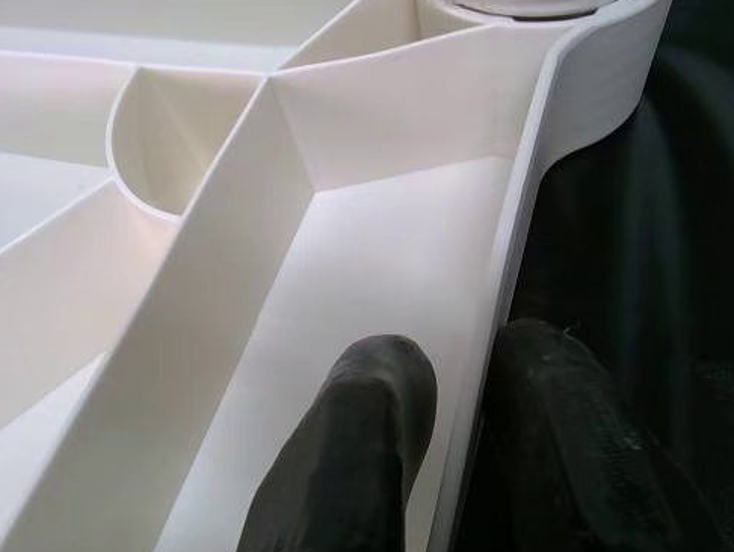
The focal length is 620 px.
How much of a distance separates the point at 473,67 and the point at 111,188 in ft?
0.27

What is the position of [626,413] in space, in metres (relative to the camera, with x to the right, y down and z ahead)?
(0.029, 0.015, 0.065)

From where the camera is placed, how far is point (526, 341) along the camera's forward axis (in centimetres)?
8.2

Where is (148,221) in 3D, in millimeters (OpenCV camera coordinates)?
(-48, -12, 138)

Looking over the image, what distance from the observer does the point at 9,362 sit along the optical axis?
0.13 metres

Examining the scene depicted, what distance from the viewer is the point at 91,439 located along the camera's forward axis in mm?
103

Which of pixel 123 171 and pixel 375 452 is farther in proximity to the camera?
pixel 123 171

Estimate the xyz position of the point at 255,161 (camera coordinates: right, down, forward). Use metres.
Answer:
(-0.025, -0.026, 0.141)

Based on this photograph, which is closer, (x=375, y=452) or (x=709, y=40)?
(x=375, y=452)

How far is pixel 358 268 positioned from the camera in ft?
0.46

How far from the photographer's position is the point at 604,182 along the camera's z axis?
142mm

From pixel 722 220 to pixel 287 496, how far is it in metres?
0.12

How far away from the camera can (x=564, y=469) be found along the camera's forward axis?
0.198 ft

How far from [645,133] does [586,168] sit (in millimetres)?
17

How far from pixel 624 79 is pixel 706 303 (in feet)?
0.16

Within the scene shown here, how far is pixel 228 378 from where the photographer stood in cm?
12.9

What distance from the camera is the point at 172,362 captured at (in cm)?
12.2

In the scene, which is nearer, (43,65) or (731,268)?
(731,268)

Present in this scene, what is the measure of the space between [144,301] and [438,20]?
0.09 metres

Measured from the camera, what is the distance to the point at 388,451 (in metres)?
0.07

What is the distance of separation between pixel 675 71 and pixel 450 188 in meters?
0.07

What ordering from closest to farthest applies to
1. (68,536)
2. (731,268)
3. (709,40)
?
(68,536) → (731,268) → (709,40)

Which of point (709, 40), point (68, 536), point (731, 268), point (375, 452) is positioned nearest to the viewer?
point (375, 452)
